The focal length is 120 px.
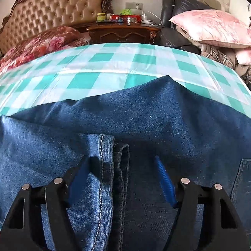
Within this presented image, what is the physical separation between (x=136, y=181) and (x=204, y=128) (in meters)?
0.112

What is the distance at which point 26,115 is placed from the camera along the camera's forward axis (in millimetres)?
155

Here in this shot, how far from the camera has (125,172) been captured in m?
0.109

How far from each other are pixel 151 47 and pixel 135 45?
53 millimetres

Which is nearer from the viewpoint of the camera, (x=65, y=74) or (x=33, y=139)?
(x=33, y=139)

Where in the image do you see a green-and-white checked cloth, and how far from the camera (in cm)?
[103, 63], 25.1 cm

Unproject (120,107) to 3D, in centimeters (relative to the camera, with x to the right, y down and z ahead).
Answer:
(-0.6, -2.3, 14.8)

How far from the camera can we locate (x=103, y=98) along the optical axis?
16.0cm

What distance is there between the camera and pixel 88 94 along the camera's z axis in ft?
0.623

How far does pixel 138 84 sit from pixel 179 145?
5.12 inches

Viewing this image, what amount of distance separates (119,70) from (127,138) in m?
0.166

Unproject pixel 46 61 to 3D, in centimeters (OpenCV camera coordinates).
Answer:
(-28.6, -23.8, 31.8)

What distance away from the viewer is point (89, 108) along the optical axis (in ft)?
0.485

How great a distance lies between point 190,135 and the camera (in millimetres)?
122

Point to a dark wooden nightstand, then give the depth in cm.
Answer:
(124, 33), 72.4 cm

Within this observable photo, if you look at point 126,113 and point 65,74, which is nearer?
point 126,113

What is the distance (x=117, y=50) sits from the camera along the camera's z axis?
0.299 metres

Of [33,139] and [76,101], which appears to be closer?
[33,139]

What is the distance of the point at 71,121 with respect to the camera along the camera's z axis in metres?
0.141

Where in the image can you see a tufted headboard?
(51, 19)
